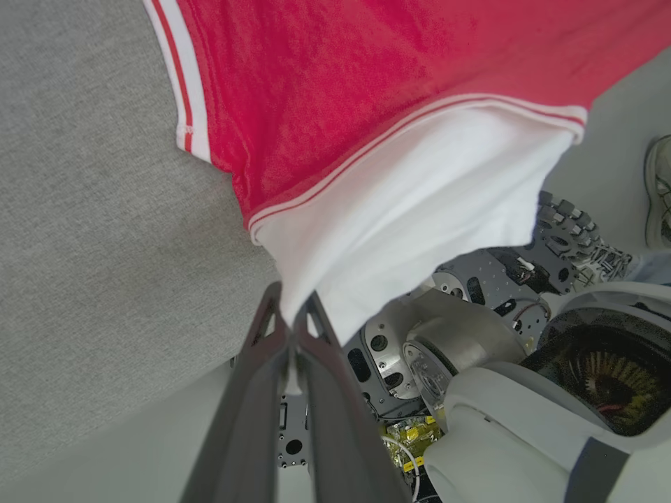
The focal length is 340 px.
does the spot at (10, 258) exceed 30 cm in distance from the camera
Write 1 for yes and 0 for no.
0
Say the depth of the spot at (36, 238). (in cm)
17 cm
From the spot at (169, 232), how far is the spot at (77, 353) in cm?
9 cm
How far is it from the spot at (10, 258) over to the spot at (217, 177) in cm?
12 cm
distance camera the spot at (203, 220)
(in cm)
20 cm
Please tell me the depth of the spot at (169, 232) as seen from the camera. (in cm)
20 cm
